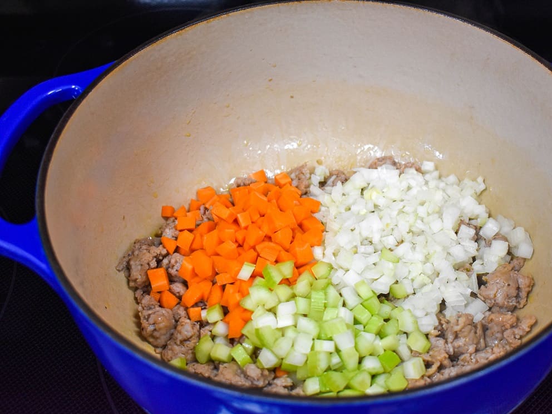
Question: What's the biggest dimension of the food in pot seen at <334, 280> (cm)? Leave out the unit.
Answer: 21.0

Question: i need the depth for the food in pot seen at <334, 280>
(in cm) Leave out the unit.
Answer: 48.6

